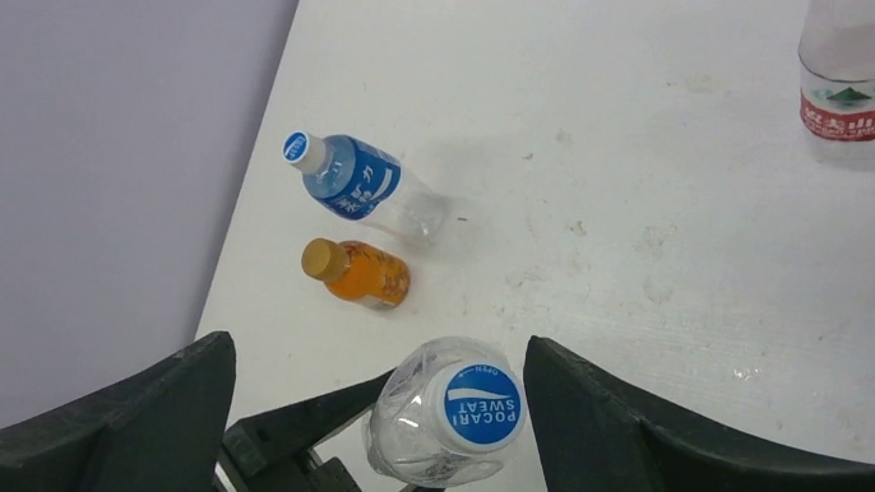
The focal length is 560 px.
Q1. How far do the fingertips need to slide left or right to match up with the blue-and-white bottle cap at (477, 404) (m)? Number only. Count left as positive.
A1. -0.03

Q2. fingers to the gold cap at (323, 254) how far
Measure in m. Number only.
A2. 0.39

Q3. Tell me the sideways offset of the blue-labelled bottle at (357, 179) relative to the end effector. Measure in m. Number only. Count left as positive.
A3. +0.02

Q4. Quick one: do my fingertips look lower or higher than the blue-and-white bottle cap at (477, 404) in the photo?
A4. higher

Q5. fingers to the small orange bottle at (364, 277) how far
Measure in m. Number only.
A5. 0.41

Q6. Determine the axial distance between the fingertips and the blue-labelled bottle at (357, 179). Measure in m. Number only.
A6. 0.29

